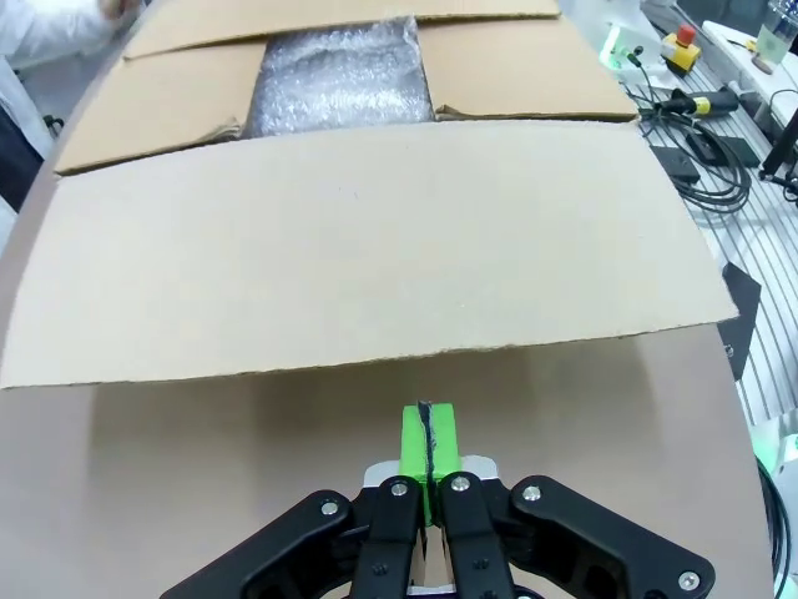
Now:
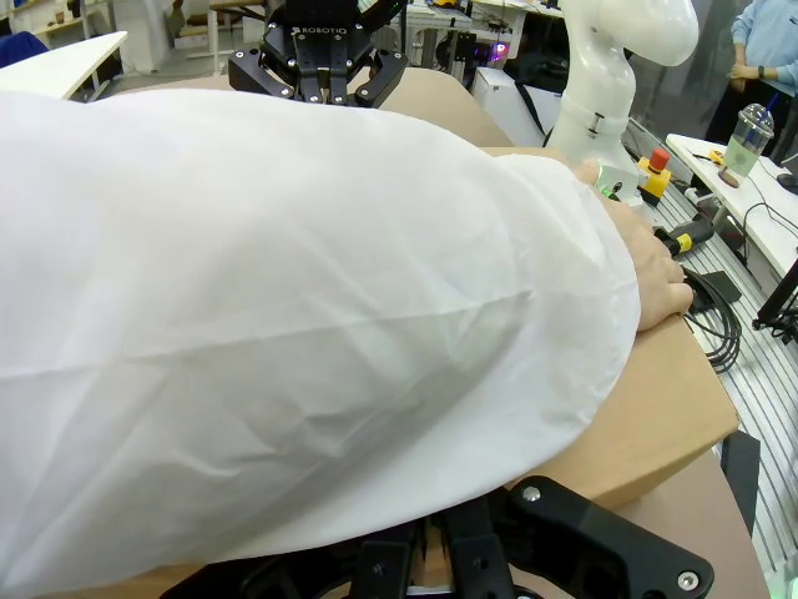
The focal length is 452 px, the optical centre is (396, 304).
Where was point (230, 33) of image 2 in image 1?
out of view
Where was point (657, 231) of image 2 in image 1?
[675, 91]
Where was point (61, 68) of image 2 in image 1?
out of view
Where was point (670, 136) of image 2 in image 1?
[707, 23]
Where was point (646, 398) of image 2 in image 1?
[542, 89]
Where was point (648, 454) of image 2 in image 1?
[533, 115]
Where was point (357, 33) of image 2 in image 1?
out of view
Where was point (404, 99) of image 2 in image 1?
out of view
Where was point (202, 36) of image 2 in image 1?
out of view
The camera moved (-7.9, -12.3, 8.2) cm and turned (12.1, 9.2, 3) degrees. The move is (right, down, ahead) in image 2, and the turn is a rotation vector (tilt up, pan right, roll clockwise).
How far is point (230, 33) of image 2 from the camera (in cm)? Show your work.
Same point in image 1: out of view, so can't triangulate
Estimated depth ≈ 345.6 cm
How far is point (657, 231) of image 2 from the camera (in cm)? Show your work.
Same point in image 1: (675, 91)
Lens distortion: too large to triangulate
Estimated depth ≈ 65.0 cm
